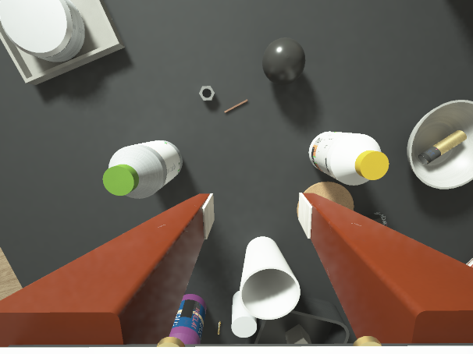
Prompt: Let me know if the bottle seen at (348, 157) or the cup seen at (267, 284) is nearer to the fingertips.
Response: the bottle

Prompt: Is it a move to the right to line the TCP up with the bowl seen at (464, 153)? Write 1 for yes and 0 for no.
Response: 1

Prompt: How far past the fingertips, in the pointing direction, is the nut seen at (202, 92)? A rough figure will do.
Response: ~9in

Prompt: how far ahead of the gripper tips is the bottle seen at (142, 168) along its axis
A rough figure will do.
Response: ~5in

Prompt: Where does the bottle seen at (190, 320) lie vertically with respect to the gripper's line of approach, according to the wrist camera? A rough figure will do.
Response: down by 10in

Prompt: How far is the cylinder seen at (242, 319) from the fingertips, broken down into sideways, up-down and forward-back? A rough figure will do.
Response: left by 1in, down by 9in, forward by 7in

